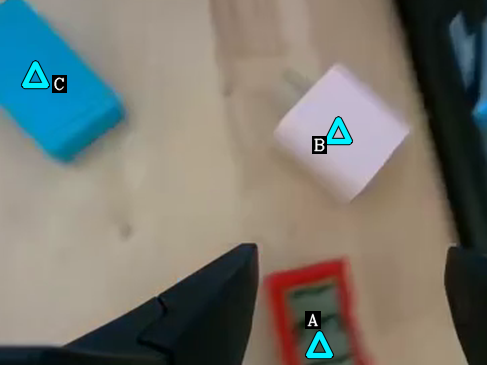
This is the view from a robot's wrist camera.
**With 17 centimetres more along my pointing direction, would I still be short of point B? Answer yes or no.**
No.

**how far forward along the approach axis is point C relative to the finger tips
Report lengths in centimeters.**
7.7 centimetres.

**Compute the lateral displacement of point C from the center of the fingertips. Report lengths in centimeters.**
Left: 11.8 centimetres.

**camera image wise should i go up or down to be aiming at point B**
Up.

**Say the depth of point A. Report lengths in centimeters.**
17.3 centimetres.

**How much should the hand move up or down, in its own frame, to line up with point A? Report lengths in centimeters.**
Down: 6.2 centimetres.

